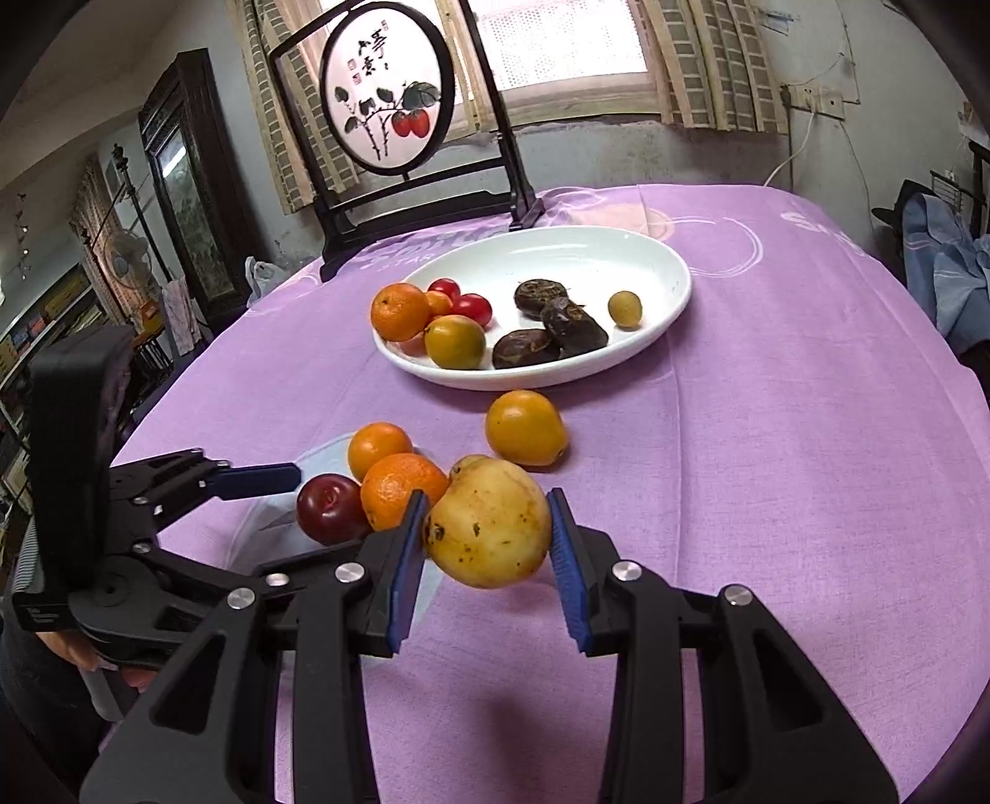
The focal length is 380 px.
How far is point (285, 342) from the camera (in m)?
0.407
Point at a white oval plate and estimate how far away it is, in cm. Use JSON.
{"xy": [655, 260], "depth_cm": 29.5}
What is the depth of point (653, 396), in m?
0.205
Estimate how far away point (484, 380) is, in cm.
20.7
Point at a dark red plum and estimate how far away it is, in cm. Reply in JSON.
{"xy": [327, 508], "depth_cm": 16.9}
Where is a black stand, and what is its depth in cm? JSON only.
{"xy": [387, 104], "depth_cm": 41.0}
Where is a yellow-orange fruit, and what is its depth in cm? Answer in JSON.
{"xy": [525, 426], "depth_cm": 18.0}
